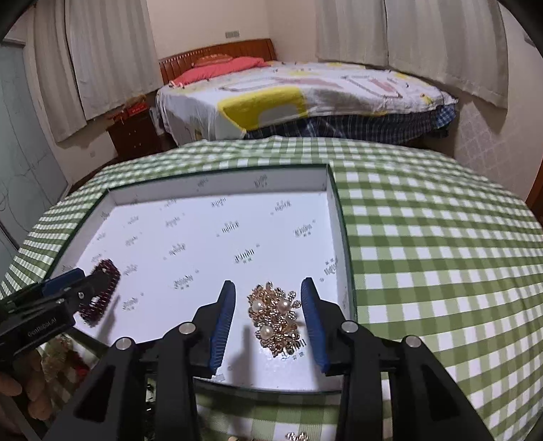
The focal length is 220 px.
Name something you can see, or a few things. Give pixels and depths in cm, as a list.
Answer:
- pearl brooch (275, 318): 13.2 cm

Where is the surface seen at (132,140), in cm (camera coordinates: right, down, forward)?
(-131.2, -79.0, 168.3)

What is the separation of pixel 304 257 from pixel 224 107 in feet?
1.282

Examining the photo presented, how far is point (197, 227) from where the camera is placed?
0.227 metres

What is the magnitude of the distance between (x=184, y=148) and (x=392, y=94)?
0.814 metres

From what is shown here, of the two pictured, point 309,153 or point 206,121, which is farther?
point 206,121

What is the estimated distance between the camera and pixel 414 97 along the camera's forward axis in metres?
0.730

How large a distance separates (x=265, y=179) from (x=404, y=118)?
31.72 inches

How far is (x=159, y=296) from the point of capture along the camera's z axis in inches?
6.57

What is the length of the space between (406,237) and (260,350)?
0.167m

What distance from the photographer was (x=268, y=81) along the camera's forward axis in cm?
62.6

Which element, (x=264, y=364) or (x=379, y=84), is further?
(x=379, y=84)

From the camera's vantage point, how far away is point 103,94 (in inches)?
56.13

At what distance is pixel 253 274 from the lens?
6.90 inches

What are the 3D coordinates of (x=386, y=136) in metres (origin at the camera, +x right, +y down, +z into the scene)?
(0.446, -0.332, 0.720)

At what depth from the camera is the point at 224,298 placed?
3.85 inches

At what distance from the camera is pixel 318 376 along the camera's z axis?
11.0cm

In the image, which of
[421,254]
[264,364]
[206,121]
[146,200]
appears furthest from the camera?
[206,121]
